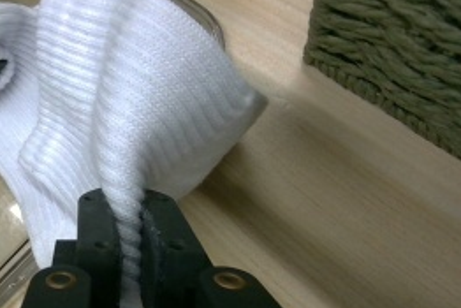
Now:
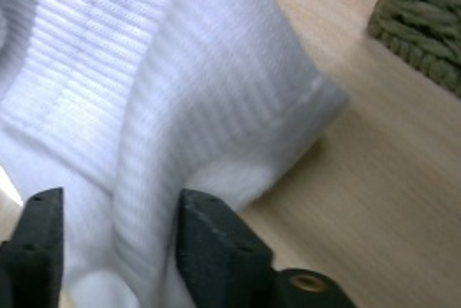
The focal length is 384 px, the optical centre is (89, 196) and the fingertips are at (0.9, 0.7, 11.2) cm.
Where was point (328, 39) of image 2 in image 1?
[274, 68]
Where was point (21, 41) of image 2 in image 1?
[26, 72]
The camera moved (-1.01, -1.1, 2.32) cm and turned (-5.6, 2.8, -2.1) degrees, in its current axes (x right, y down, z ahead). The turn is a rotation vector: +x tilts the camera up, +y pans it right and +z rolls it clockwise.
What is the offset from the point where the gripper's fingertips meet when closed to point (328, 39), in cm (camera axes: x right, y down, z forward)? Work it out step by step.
In image 1: (274, 68)
Lens distortion: small
With the camera's turn undone = (274, 68) rotated by (5.6, -2.8, 2.1) degrees = (263, 35)
Disparity in x = 263 - 328 = -65 px
Pixels from centre = 263 - 89 = 174 px
Depth = (focal length * move right - pixels from centre * move ahead) / disparity = (384 * (-1.01) - 174 * 2.32) / (-65) = (-387.84 - 403.68) / (-65) = -791.52 / (-65) = 12.2 cm
Right of the camera ~ 7.7 cm
Down from the camera ~ -5.1 cm
From the fingertips = (right, down, depth) - fingertips = (7.7, -5.1, 12.2) - (0.9, 0.7, 11.2) = (6.8, -5.8, 1.0) cm
Would the fingertips close on that exact spot? no
